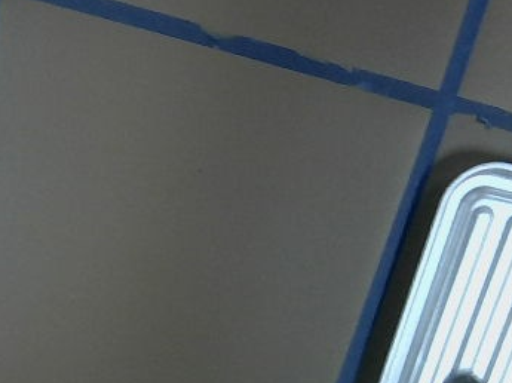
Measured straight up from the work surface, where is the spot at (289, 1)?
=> Approx. 0.0 in
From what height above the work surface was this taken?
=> Approx. 14.5 in
